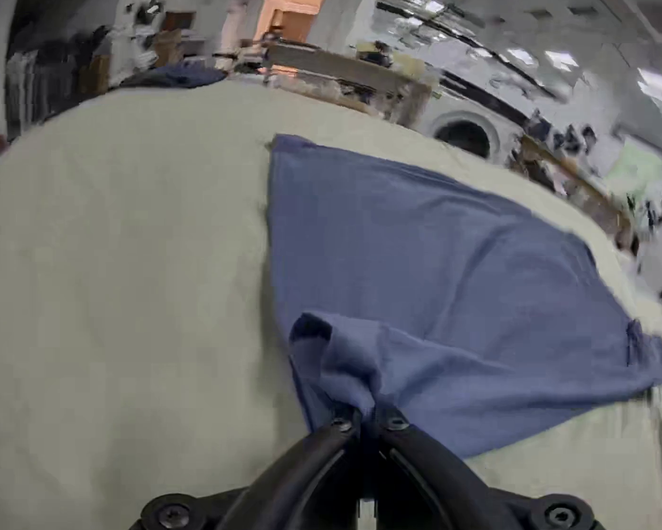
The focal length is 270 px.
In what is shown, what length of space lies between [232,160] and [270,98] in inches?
17.76

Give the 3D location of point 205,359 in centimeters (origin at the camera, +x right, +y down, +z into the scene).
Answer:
(-7.5, 5.3, 14.3)

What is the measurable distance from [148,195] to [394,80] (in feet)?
4.556

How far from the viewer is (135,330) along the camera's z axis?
0.140 meters

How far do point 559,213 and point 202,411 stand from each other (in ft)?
3.462

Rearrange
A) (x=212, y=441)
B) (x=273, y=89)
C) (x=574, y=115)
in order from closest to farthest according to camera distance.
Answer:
(x=212, y=441) < (x=273, y=89) < (x=574, y=115)

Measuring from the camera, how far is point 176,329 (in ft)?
0.492

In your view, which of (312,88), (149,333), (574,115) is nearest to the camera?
(149,333)

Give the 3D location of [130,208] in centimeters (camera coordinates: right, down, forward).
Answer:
(-19.0, -5.6, 21.0)

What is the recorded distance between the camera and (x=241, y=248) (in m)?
0.213

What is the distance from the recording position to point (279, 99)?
633 mm

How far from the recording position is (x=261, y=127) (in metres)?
0.427

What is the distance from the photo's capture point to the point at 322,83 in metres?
1.629

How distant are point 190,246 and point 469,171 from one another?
678mm

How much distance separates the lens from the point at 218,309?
16.9 centimetres

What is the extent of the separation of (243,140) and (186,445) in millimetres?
385

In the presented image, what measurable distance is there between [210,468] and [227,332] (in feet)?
0.267

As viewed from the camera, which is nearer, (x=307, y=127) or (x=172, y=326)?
(x=172, y=326)

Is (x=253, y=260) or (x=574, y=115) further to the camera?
(x=574, y=115)

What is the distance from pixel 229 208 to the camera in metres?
0.246

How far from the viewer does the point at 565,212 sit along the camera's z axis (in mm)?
765

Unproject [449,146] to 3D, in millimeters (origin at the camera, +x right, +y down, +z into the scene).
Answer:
(381, -403, 793)

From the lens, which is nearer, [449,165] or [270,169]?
[270,169]
